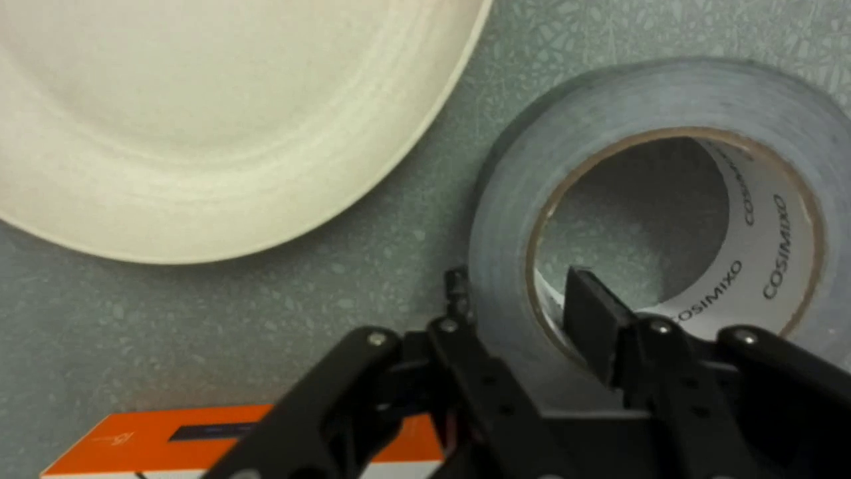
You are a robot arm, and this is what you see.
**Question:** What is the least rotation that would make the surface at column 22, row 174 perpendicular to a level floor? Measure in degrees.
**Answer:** 40 deg

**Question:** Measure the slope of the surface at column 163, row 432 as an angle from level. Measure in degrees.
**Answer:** 89 deg

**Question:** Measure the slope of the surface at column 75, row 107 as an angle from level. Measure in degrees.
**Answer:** 4 deg

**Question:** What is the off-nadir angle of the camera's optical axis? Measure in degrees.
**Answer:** 19 deg

